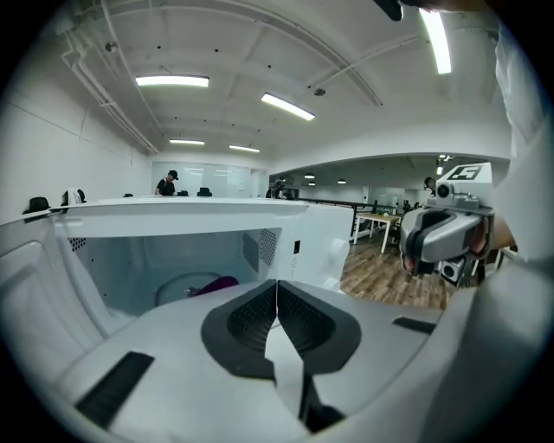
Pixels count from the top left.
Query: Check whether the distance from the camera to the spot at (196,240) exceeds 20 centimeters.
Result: Yes.
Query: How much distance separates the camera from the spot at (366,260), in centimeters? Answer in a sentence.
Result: From where the picture was taken, the spot at (366,260) is about 206.3 centimeters away.
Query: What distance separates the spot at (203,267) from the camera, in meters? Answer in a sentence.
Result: From the viewpoint of this photo, the spot at (203,267) is 0.352 meters away.
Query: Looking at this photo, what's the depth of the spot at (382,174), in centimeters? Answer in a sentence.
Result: The estimated depth of the spot at (382,174) from the camera is 320.5 centimeters.
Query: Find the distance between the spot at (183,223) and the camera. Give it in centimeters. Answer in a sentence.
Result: Along the camera's viewing axis, the spot at (183,223) is 11.8 centimeters out.
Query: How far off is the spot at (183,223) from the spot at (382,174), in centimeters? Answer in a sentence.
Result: The distance of the spot at (382,174) from the spot at (183,223) is about 469.4 centimeters.
